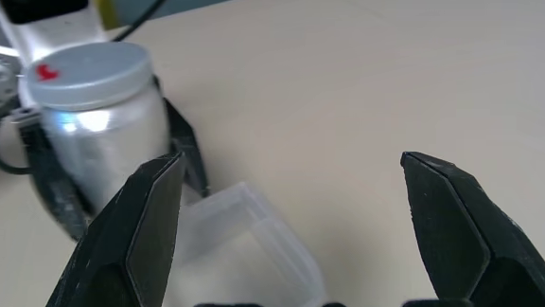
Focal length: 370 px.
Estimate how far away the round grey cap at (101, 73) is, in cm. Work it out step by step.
Physical size ≈ 4.6 cm
Edges: (29, 88), (151, 64)
Size in the image = sqrt((151 - 29)^2 + (88 - 64)^2) = 124 px
Depth = focal length * physical size / size in the image = 370 * 4.6 / 124 = 13.7 cm
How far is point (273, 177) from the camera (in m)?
0.326
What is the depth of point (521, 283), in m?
0.073
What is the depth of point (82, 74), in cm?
14.5
